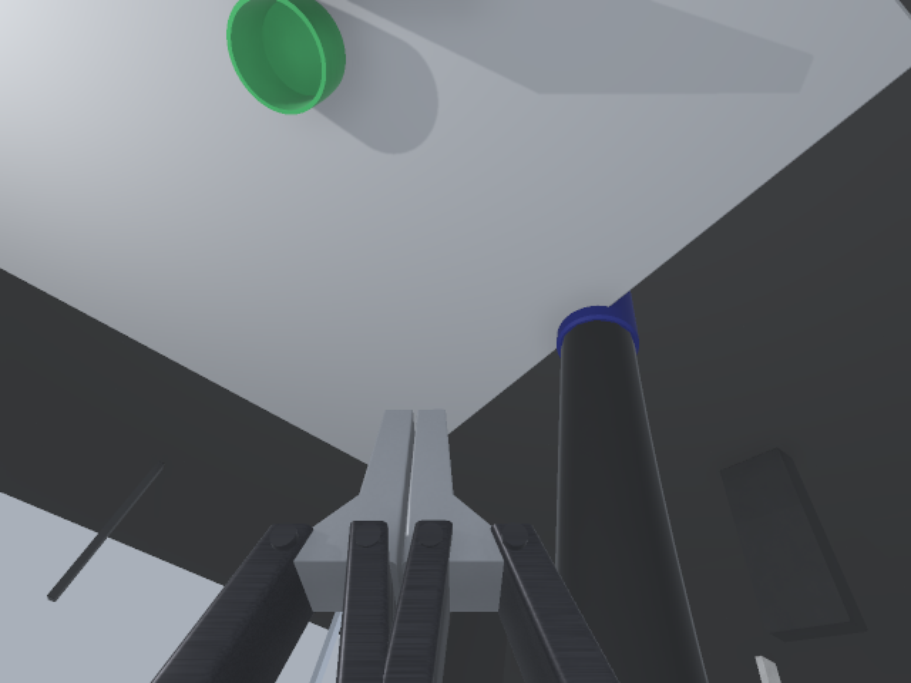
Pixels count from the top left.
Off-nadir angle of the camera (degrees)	42 deg
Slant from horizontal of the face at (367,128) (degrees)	0 deg
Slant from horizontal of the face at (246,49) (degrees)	88 deg
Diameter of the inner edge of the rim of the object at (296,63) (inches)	3 inches
